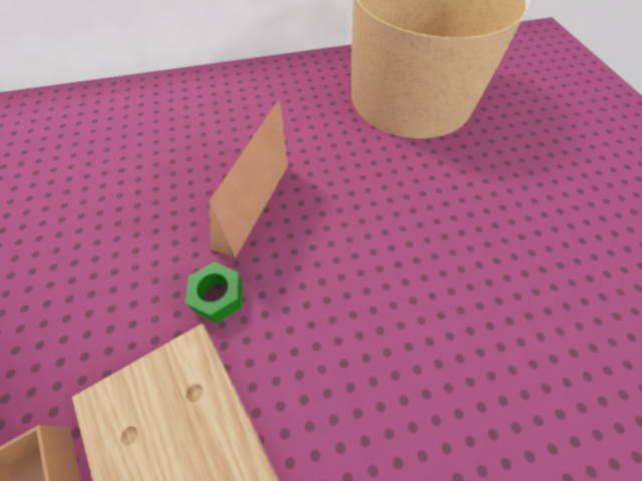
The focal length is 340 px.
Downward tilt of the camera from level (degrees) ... 59 deg
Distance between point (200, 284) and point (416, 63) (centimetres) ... 26.5 cm
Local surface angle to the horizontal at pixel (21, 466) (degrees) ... 0 deg
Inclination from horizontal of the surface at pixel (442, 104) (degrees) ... 86 deg
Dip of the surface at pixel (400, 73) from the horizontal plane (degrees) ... 87 deg
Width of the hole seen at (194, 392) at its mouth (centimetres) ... 1.2 cm
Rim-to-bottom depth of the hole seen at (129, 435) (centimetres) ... 0.4 cm
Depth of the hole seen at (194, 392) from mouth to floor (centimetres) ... 0.4 cm
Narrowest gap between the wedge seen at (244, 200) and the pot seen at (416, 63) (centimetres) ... 10.7 cm
